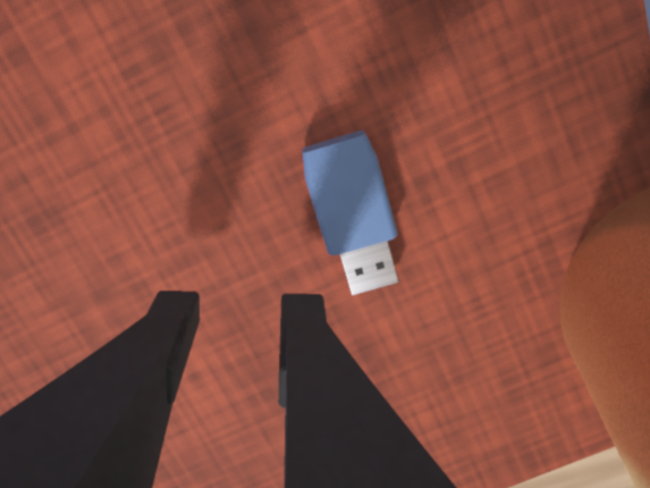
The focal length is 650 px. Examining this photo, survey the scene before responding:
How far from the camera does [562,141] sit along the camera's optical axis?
0.522 ft

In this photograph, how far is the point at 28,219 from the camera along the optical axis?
0.158m

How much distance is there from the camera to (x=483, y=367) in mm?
177

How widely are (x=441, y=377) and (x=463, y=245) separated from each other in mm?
37

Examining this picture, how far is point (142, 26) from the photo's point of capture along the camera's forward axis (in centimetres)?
14.6

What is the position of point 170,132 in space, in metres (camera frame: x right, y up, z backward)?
(-0.037, 0.027, -0.153)

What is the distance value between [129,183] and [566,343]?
11.8 centimetres

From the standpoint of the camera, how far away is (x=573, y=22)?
151mm

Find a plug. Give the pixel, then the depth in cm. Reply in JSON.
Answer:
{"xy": [353, 209], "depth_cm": 15.2}

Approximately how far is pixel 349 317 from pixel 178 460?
0.211 feet

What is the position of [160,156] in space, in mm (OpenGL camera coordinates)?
(-40, 21, -155)

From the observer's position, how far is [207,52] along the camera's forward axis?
5.84 inches

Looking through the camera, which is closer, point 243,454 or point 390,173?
point 390,173

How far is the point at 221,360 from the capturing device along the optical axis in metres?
0.172

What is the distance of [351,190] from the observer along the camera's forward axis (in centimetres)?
15.1

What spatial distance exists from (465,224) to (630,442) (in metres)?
0.063
